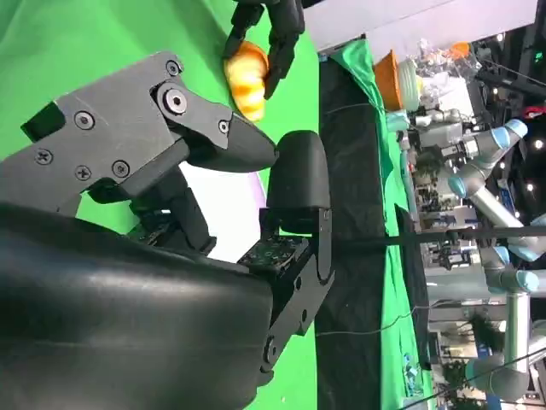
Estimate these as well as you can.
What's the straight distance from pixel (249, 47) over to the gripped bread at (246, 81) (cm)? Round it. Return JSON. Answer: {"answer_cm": 4}
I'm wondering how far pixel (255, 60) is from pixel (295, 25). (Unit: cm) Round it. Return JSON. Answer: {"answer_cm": 7}
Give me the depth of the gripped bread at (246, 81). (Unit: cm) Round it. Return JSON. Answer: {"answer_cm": 41}
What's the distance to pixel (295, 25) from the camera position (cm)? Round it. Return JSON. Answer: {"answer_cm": 37}
